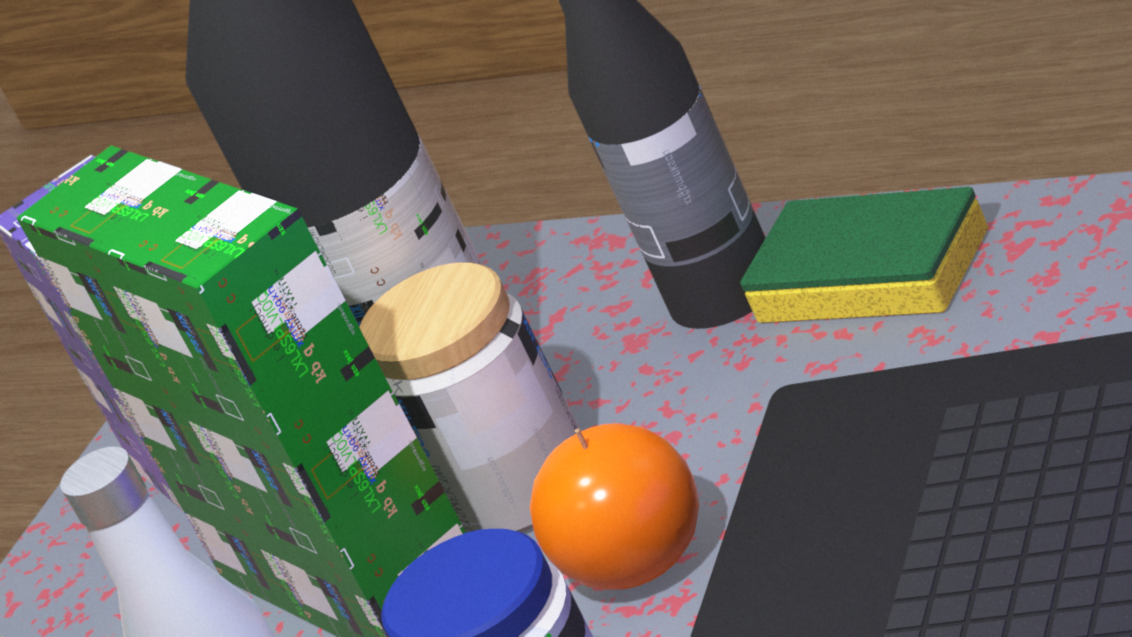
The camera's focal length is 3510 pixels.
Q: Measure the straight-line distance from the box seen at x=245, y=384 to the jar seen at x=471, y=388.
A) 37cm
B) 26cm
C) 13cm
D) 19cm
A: C
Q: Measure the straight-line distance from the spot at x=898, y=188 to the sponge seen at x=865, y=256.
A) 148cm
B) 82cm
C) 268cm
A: A
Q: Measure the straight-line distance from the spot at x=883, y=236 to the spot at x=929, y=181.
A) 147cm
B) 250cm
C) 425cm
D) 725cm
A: A
